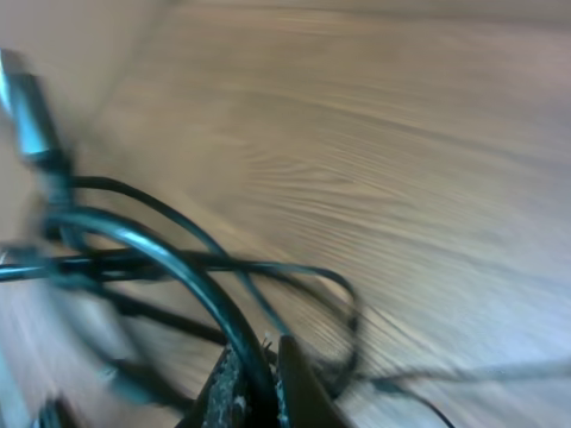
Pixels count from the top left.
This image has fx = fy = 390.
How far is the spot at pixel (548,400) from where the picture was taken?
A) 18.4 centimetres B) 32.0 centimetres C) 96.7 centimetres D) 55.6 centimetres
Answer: B) 32.0 centimetres
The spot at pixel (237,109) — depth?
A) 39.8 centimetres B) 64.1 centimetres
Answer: B) 64.1 centimetres
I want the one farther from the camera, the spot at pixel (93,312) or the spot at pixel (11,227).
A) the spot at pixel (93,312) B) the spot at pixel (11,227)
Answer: B) the spot at pixel (11,227)
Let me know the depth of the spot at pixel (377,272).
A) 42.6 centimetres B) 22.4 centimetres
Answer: A) 42.6 centimetres
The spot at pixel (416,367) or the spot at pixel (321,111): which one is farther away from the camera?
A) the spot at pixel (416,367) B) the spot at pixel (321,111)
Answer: B) the spot at pixel (321,111)
